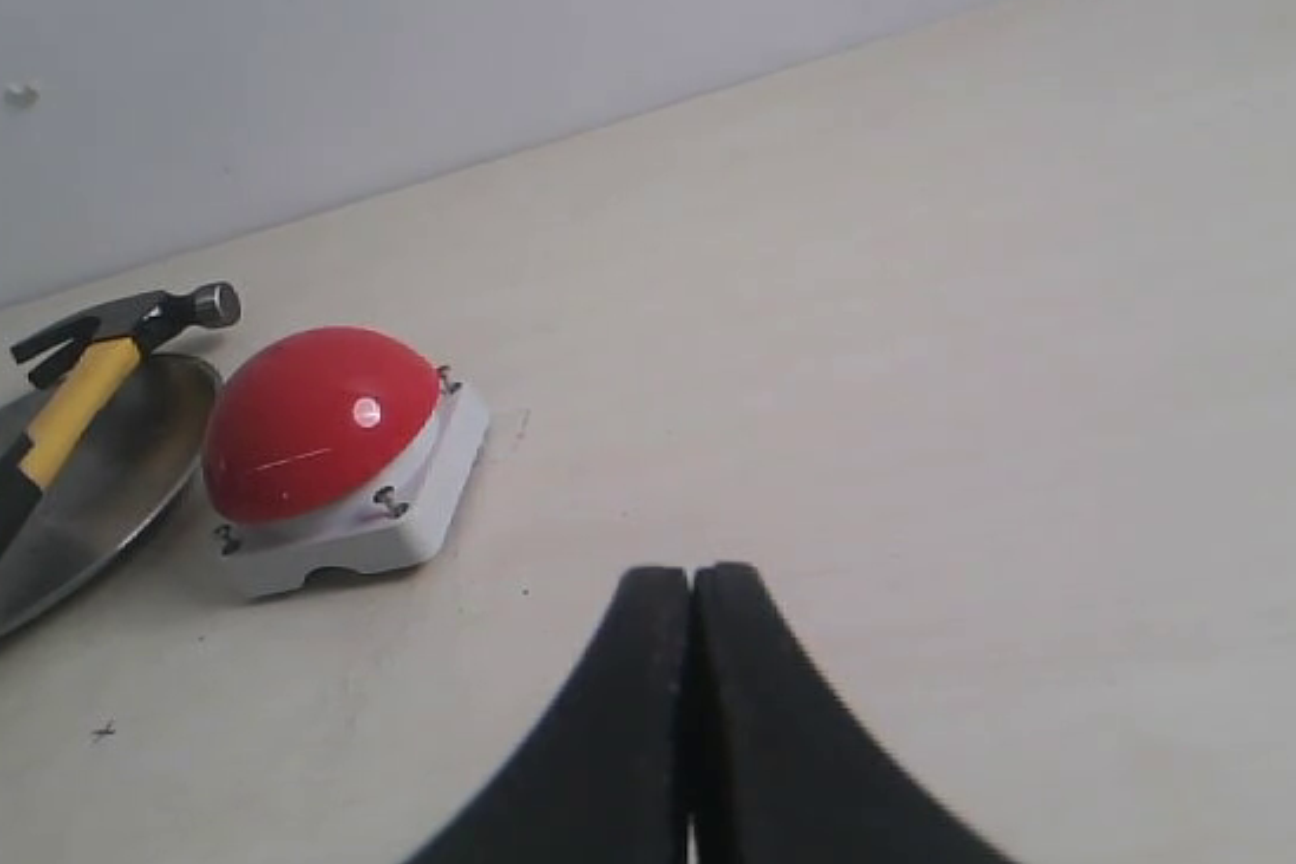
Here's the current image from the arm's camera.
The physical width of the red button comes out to 9.0 cm.
